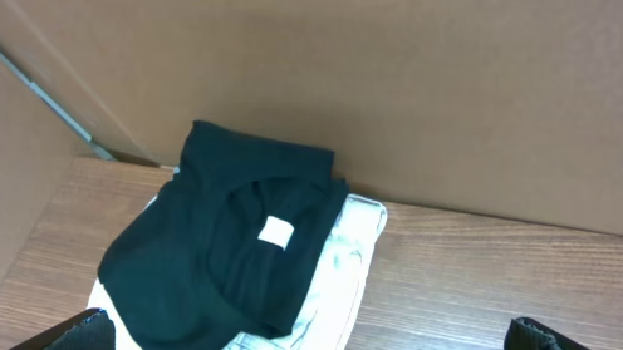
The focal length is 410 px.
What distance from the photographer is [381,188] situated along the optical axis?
534mm

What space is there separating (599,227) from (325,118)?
0.371 metres

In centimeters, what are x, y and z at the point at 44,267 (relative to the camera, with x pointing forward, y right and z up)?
(53.5, -35.5, -12.4)

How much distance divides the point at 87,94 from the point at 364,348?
449 mm

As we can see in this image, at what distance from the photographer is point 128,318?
0.360 m

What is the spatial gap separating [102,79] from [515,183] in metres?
0.474

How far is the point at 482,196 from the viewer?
19.32 inches

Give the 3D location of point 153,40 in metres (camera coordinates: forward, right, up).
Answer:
(0.377, -0.145, 0.123)

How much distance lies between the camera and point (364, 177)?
0.516 m

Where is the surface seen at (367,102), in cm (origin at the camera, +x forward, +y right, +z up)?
(38.1, 5.2, 6.7)

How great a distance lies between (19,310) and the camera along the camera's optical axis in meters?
0.507

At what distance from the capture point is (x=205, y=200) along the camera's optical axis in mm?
413

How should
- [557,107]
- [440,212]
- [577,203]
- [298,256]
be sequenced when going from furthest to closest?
[440,212] > [577,203] > [298,256] > [557,107]

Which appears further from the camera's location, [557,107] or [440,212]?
[440,212]

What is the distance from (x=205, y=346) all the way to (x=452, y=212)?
352 mm

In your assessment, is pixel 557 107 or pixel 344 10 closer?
pixel 344 10

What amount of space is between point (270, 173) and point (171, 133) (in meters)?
0.170

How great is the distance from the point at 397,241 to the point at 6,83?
0.527 meters

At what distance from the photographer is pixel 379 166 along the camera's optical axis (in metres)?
0.482

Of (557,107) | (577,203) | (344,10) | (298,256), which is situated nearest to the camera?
(344,10)

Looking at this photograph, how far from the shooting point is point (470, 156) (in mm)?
420

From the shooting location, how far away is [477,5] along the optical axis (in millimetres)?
266

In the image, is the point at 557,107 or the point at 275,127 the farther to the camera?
the point at 275,127
